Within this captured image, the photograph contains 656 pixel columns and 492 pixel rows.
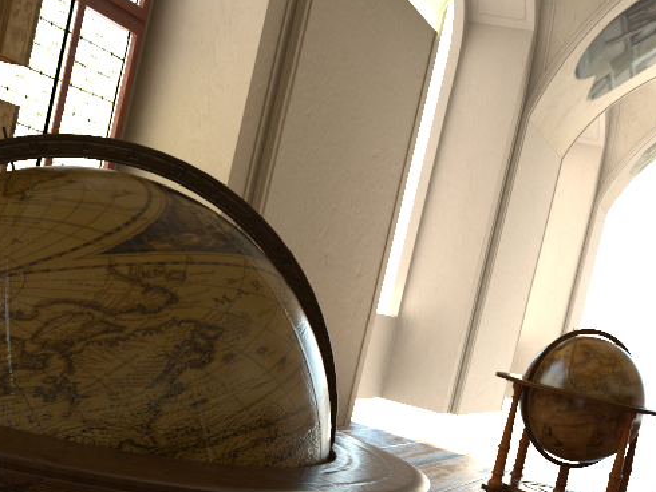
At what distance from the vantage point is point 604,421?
793cm

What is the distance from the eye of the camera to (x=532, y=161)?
678 inches

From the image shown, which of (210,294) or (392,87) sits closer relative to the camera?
(210,294)

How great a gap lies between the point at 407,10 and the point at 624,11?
6.04m

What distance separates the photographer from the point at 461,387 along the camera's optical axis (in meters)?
16.2

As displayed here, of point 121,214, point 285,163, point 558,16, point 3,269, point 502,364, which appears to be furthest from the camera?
point 502,364

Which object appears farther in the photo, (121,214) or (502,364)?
(502,364)

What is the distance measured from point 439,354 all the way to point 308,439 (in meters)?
14.1

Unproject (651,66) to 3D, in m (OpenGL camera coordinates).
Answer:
(5.08, 2.81, -18.88)

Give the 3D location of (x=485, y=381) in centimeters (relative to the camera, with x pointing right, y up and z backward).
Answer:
(234, -202, -1750)

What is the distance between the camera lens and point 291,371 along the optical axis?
191 cm

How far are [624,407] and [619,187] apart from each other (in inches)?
686

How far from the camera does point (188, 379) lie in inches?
68.7

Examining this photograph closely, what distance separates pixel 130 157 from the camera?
2.11 m

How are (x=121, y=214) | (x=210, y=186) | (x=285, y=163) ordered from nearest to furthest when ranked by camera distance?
(x=121, y=214) → (x=210, y=186) → (x=285, y=163)

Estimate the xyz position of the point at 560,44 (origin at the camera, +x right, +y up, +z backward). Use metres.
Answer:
(3.09, 2.66, -16.05)

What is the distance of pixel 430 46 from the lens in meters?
11.8

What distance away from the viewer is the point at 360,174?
10743mm

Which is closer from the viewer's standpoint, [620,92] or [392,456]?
[392,456]

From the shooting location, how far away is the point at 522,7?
15858mm

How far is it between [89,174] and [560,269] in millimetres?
21959

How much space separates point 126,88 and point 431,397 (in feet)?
27.5

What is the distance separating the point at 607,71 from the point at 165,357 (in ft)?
55.4
